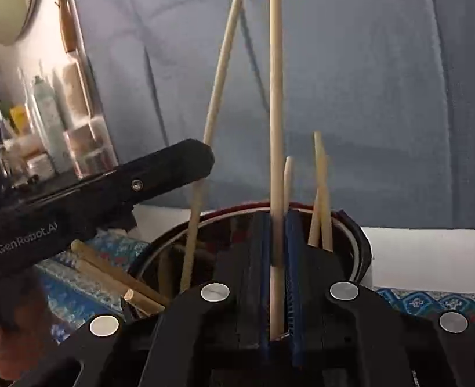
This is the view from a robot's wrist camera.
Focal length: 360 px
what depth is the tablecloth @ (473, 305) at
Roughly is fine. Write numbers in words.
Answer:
Twenty-five centimetres
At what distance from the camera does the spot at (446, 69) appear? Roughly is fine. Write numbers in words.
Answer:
Twenty-seven centimetres
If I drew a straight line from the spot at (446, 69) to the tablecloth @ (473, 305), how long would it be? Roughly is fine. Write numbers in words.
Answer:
Twenty-two centimetres
